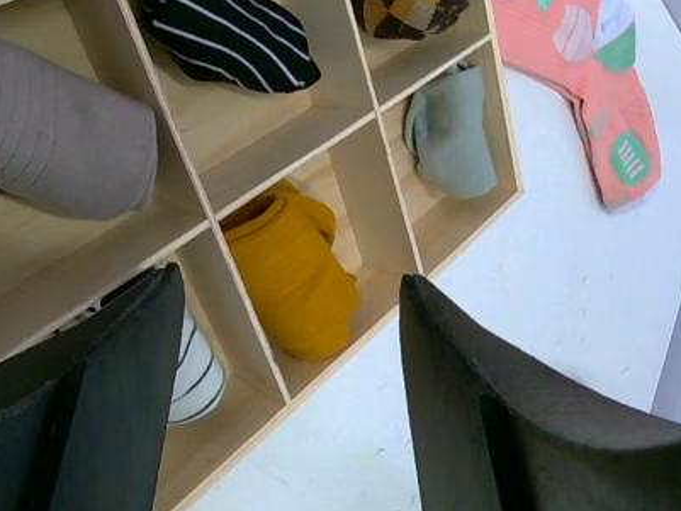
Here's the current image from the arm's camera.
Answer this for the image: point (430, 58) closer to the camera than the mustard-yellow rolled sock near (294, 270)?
no
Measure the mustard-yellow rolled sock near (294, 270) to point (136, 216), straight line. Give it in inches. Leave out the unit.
3.0
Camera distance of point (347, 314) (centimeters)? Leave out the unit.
34.8
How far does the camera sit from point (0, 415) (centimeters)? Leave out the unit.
7.0
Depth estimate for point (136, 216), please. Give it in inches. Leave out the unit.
11.7
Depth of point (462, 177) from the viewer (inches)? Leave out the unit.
16.5
